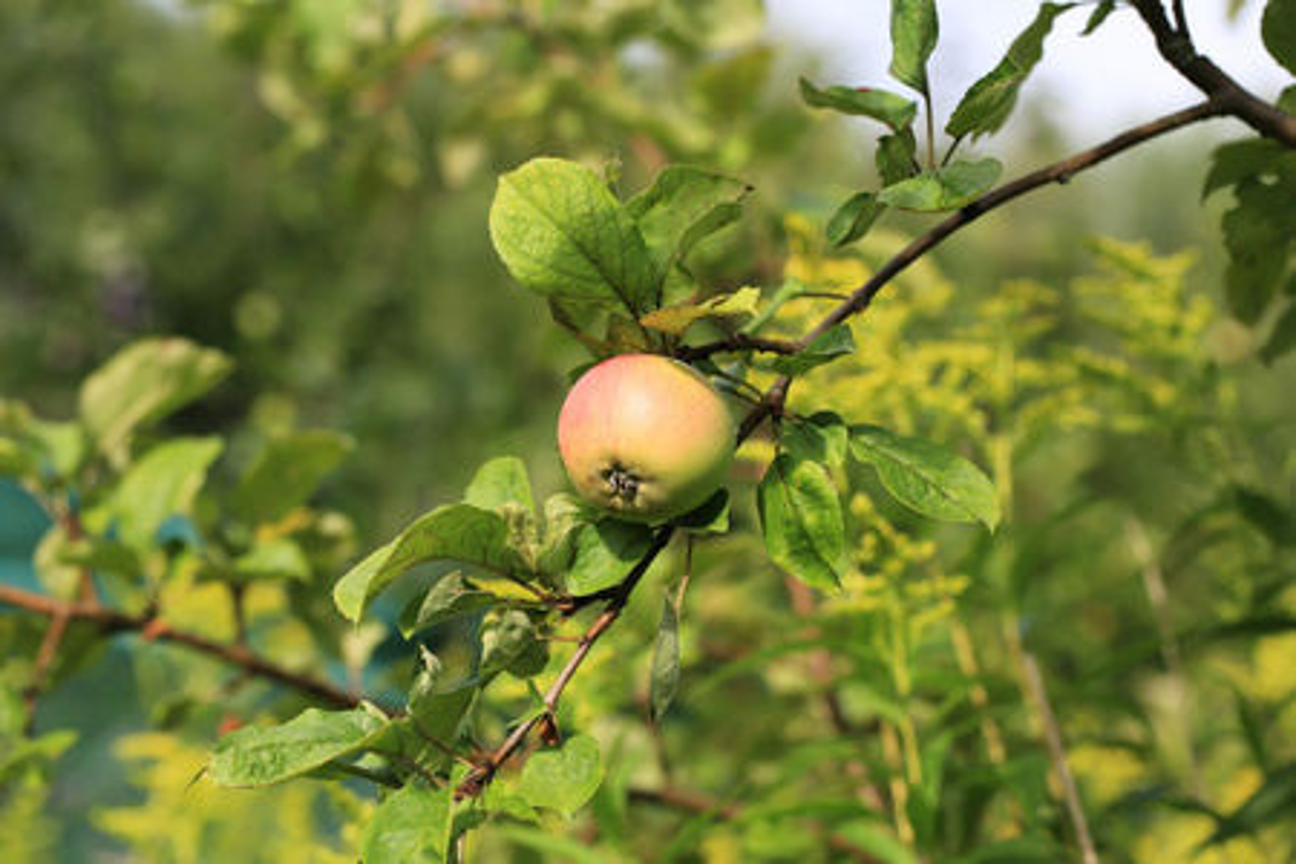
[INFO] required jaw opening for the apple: 6.1 cm
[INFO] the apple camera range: 62.9 cm
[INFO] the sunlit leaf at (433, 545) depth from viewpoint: 63.5 cm
